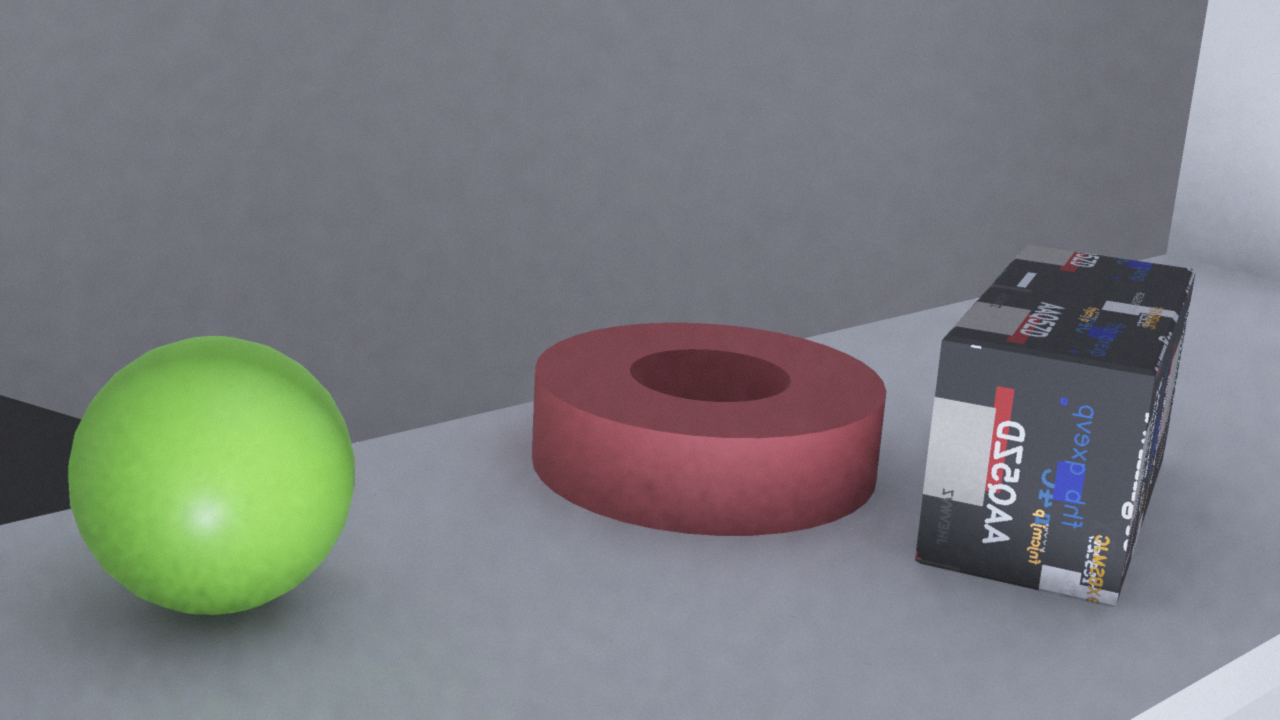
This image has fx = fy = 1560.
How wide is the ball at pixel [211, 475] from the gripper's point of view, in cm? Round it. 4 cm
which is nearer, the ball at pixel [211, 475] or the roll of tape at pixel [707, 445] the ball
